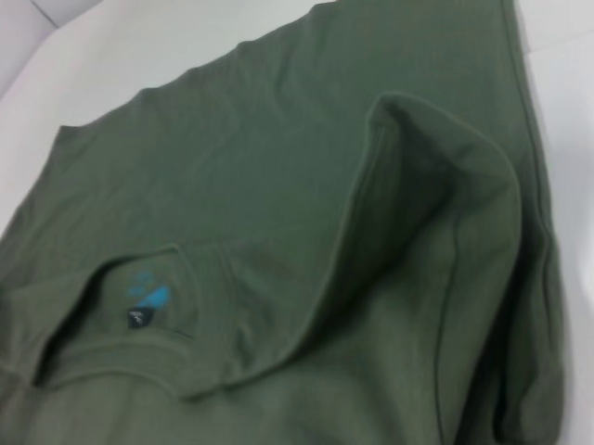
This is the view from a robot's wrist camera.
* **depth difference (point (217, 94) farther than point (489, 334)):** 31.1 cm.
* **point (503, 370) depth:** 22.7 cm.
* **camera range to point (528, 246):** 25.5 cm.
